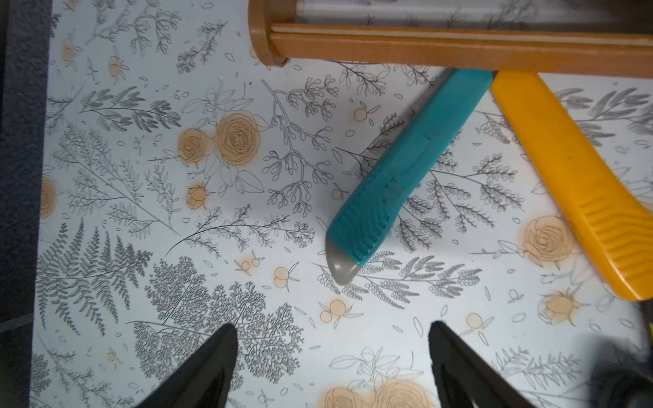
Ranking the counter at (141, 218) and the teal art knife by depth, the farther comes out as the counter.
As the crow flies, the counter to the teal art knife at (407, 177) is 0.222 m.
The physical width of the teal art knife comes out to 0.028 m.
